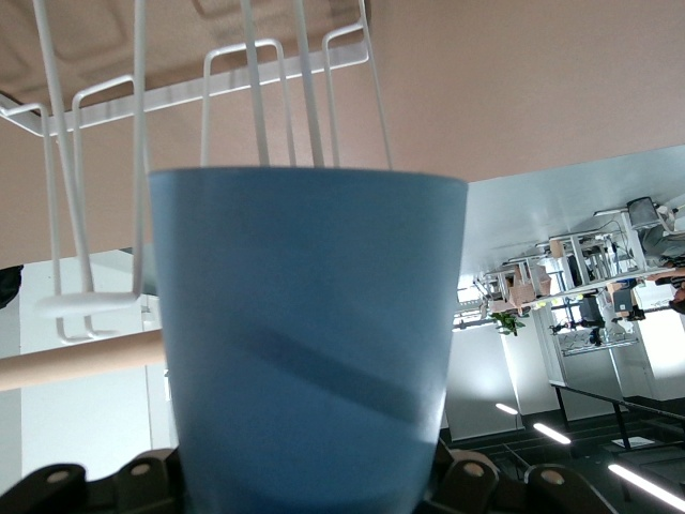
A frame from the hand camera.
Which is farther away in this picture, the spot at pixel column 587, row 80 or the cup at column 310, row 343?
the spot at pixel column 587, row 80
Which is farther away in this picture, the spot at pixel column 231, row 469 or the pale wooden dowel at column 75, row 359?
the pale wooden dowel at column 75, row 359
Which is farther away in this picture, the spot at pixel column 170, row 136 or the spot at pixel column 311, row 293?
the spot at pixel column 170, row 136
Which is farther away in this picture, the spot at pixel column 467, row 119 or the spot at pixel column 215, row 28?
the spot at pixel column 467, row 119
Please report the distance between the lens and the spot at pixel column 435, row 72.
0.30 meters
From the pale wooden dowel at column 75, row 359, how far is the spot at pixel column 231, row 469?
0.12 meters
